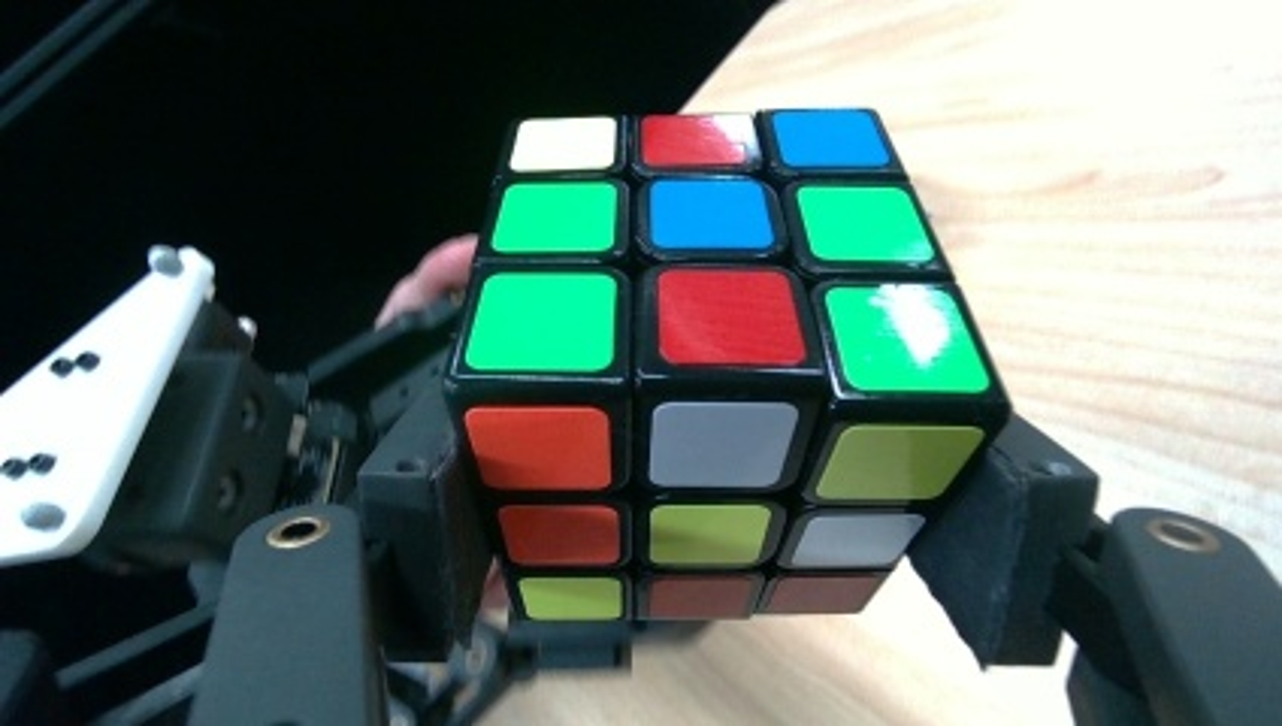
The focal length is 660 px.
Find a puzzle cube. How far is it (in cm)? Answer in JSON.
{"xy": [727, 397], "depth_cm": 7.0}
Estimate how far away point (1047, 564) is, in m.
0.071
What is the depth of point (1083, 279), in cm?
25.0
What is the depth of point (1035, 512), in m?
0.069
